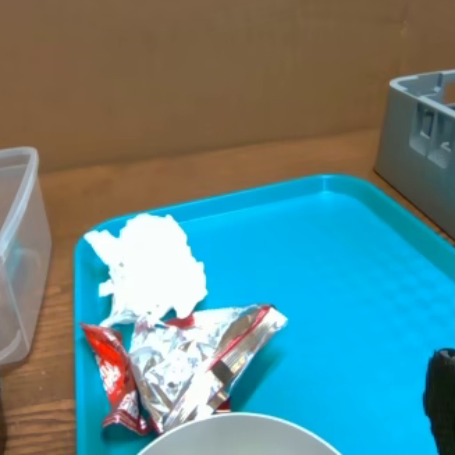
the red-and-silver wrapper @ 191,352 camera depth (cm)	27.6
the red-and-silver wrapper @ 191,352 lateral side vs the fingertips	left
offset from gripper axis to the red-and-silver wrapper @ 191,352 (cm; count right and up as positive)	[-1.3, -13.0]
